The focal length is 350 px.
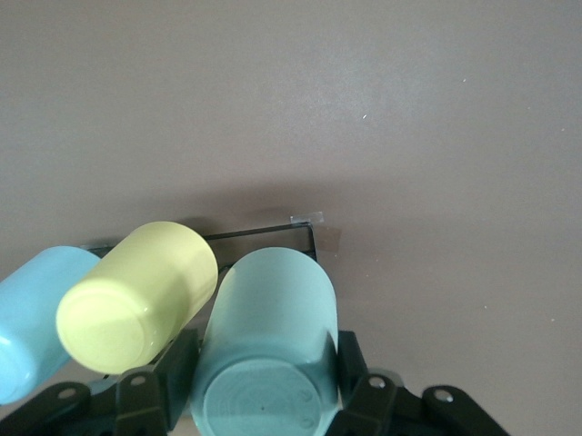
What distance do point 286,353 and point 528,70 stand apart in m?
0.318

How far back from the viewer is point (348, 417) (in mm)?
91

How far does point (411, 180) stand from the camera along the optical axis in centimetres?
32.1

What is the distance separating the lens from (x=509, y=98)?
0.993 feet

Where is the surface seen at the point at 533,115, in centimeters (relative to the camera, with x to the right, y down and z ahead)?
(21.0, -9.1, 30.5)

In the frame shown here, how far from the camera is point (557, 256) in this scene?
0.331 metres

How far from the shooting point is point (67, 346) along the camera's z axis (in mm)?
195

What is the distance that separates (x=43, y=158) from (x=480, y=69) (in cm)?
40.3

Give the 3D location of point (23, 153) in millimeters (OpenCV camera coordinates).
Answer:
(-254, -62, 328)

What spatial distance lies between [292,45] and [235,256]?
0.197 m

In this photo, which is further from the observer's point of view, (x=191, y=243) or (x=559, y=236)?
(x=559, y=236)

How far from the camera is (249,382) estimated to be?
0.419 ft

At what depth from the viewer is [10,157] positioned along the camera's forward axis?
329 millimetres

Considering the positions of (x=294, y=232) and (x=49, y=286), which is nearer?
(x=49, y=286)

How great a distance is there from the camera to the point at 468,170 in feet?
1.040

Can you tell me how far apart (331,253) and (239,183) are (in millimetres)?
109

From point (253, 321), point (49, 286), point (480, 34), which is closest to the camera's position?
point (253, 321)
